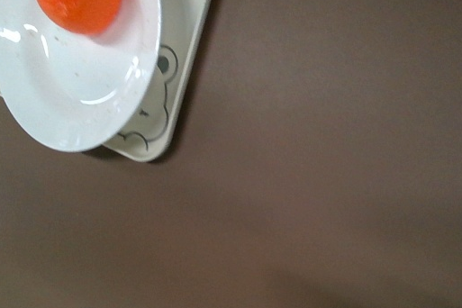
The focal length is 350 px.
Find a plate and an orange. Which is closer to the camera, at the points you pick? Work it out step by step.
Plate: pixel (73, 88), depth ≈ 37.3 cm
Orange: pixel (81, 3), depth ≈ 29.4 cm
Compare the depths: 29.4 < 37.3
Answer: orange
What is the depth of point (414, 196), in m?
0.257
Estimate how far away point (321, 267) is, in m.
0.294
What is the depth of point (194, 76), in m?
0.322
